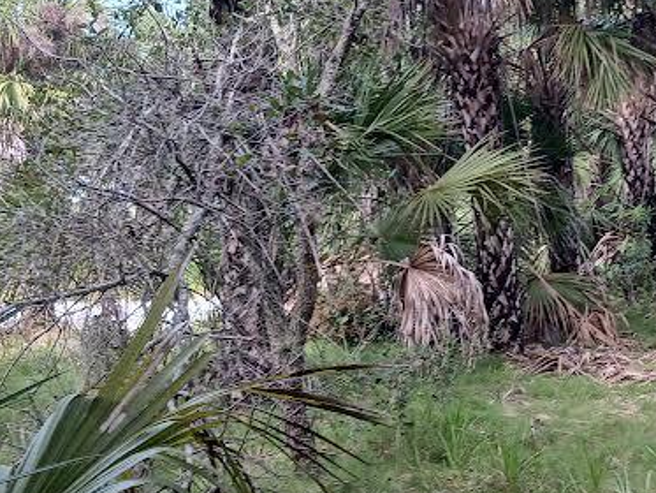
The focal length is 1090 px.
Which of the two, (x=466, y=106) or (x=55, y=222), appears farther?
(x=466, y=106)

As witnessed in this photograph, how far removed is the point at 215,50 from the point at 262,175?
767mm

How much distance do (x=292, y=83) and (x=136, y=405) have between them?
309cm

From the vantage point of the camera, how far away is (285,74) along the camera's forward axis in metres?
5.16

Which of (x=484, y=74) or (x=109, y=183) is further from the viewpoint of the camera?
(x=484, y=74)

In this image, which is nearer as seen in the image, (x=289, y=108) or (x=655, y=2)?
(x=289, y=108)

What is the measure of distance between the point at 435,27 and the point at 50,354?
6.40m

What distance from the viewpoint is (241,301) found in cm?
491

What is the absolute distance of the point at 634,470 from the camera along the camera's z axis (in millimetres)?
5615

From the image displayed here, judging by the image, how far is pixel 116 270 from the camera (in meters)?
4.31

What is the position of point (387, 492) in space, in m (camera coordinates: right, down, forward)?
(0.30, 1.22, 5.45)

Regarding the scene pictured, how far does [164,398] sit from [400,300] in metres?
5.37

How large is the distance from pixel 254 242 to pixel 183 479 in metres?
1.26

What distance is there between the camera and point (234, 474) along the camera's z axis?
223 centimetres

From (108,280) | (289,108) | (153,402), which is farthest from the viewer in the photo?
(289,108)

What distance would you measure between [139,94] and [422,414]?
3027 mm

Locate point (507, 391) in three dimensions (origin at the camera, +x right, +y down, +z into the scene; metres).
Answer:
(1.36, 1.10, 8.20)

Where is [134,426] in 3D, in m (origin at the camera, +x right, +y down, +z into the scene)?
(-0.39, 0.37, 2.32)

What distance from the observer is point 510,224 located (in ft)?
31.4

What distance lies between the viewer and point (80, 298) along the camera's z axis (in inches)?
167

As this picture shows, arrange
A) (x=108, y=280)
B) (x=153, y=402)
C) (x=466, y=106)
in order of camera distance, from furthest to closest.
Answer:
(x=466, y=106)
(x=108, y=280)
(x=153, y=402)

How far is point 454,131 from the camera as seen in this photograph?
886cm

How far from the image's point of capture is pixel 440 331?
23.8 feet
